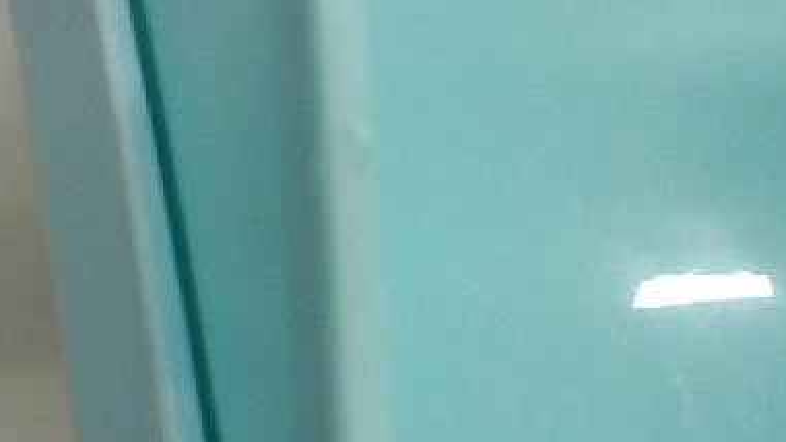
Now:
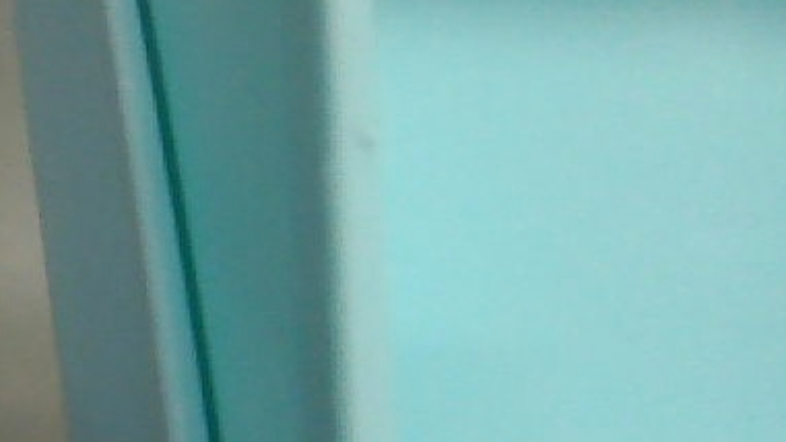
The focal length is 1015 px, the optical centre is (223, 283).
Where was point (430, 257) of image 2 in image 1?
[466, 162]
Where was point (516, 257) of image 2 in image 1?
[561, 162]
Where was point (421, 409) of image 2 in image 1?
[454, 330]
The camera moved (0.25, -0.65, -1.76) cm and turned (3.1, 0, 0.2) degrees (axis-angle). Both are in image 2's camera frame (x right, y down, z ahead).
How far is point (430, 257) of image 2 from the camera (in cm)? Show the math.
Same point in image 1: (466, 162)
Lens distortion: small
Without the rotation = (466, 162) rotated by (-3.1, 0, -0.2) degrees = (464, 217)
Shift in y = 217 - 257 = -40 px
Pixels from centre = 217 - 283 = -66 px
Depth = (focal length * move down - pixels from centre * move ahead) / shift = (1015 * (-0.65) - (-66) * (-1.76)) / (-40) = (-659.75 - 116.16) / (-40) = -775.91 / (-40) = 19.4 cm
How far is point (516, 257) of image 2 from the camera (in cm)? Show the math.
Same point in image 1: (561, 162)
Lens distortion: small
Without the rotation = (561, 162) rotated by (-3.1, 0, -0.2) degrees = (559, 216)
Shift in x = 559 - 516 = 43 px
Pixels from centre = 559 - 223 = 336 px
Depth = (focal length * move right - pixels from centre * move ahead) / shift = (1015 * 0.25 - 336 * (-1.76)) / 43 = (253.75 - (-591.36)) / 43 = 845.11 / 43 = 19.7 cm
